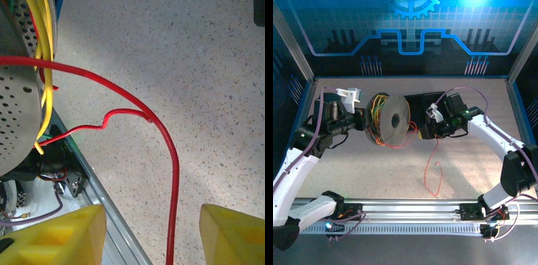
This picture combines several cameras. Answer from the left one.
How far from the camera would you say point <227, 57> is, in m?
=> The depth is 0.230m.
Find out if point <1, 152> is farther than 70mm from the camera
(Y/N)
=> Y.
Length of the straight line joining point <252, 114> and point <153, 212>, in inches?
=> Roughly 7.5in.
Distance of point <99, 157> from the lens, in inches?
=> It's about 16.6in away.
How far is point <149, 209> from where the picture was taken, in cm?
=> Around 31.7cm.
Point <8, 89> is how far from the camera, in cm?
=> Close to 9.4cm.
